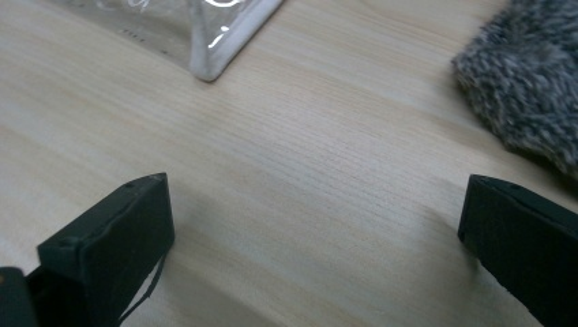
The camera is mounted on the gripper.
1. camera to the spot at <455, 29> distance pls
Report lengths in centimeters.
14.2
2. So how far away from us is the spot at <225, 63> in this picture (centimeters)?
13.1
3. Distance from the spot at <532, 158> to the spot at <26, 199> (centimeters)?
18.3
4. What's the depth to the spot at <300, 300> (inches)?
3.5
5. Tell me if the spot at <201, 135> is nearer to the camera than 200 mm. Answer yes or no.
yes
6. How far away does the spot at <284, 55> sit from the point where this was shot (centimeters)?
13.4
